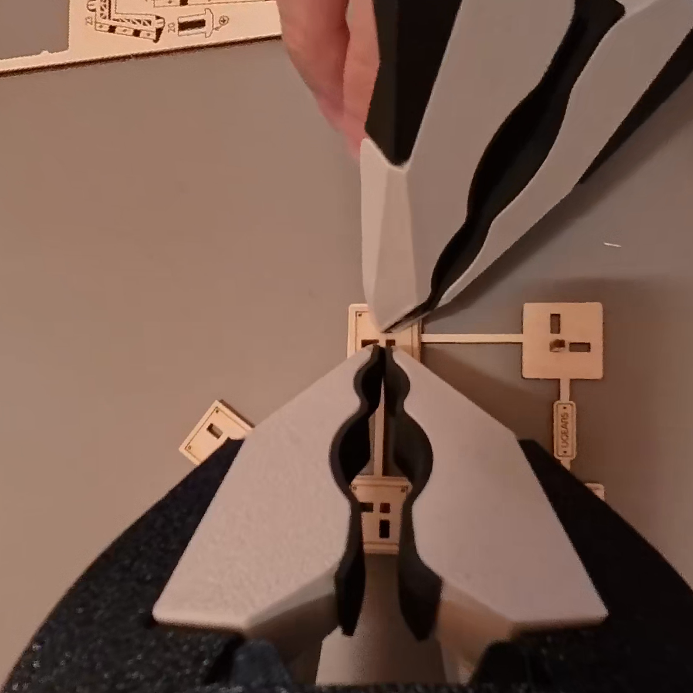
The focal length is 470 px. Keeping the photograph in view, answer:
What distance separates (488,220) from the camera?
0.12m

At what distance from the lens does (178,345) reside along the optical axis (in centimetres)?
18.1

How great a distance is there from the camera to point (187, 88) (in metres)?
0.20

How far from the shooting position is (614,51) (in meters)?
0.10

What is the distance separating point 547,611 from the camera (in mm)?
59

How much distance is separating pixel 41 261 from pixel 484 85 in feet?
0.58

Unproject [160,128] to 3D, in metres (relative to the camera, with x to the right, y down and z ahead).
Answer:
(-0.069, -0.081, 0.201)

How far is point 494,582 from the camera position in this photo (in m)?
0.06

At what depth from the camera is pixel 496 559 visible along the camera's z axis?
2.64 inches

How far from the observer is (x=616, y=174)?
16.2 cm

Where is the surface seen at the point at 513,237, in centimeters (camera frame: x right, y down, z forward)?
(4.7, -2.8, 13.0)

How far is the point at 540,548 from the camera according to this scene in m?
0.07

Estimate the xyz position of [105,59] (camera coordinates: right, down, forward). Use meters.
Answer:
(-0.092, -0.109, 0.211)

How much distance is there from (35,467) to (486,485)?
17.3 cm

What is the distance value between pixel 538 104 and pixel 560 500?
0.286 feet
